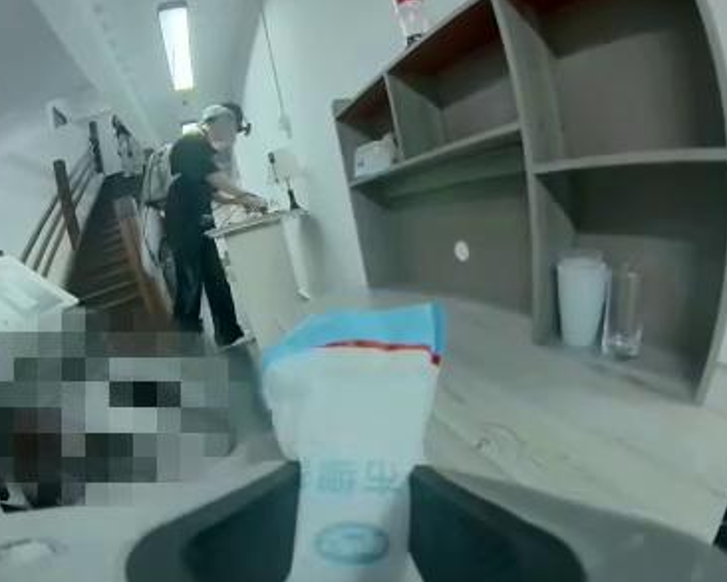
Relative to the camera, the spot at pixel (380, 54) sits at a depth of 78.9cm.
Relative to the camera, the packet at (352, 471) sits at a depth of 9.8cm.
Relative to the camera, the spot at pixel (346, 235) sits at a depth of 137.0cm.
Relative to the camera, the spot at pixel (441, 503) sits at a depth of 7.9cm.
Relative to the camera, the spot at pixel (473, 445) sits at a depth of 28.7cm.
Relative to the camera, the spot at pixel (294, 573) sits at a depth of 8.4cm.
